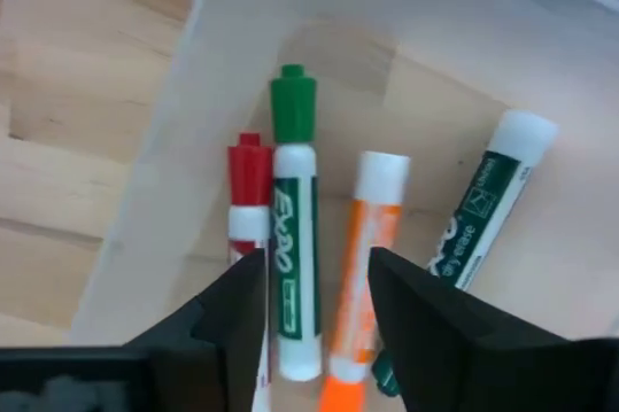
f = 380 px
Query: The gripper should point straight at the green marker at (525, 133). How far must it move in each in-plane direction? Round it.
Result: Right by 7 cm, up by 3 cm
Query: Sighting down the gripper, is the orange marker at (385, 166) within 1 cm of that line?
Result: No
Query: How far forward until the jaws are level with the orange marker at (385, 166)? Round it.
Result: 4 cm
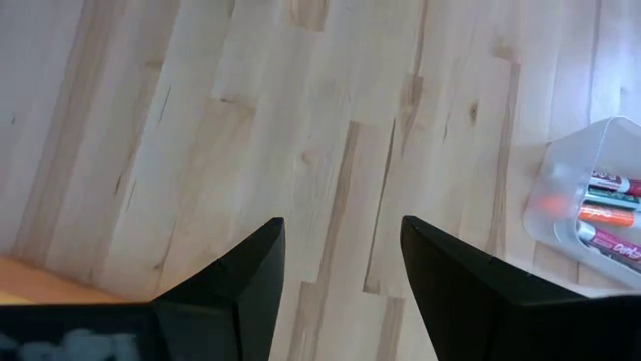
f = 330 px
Query: The gripper should point straight at the pink marker at (615, 247). How far must it move in each in-plane direction? Round it.
Result: Right by 30 cm, down by 13 cm
Query: How far forward until the jaws are level with the pink marker at (615, 247)? Round it.
Result: 19 cm
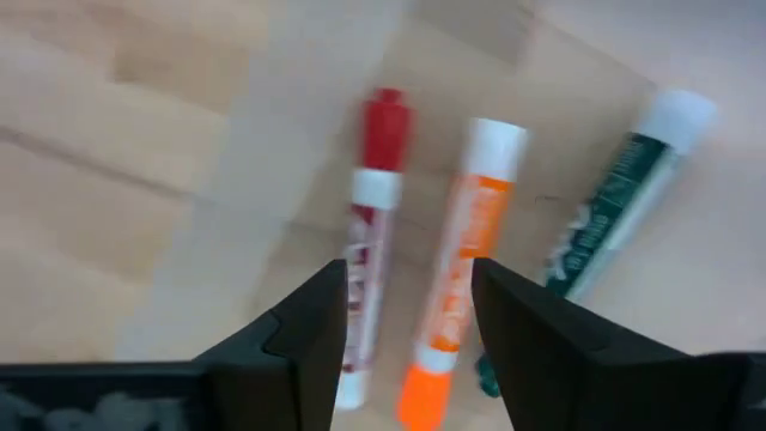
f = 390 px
Query: The gripper should point straight at the white cap at (676, 119). How far must it move in each in-plane direction? Round it.
Result: Right by 8 cm, up by 4 cm
Query: How far forward until the jaws are level with the orange marker at (482, 192)? Round it.
Result: 4 cm
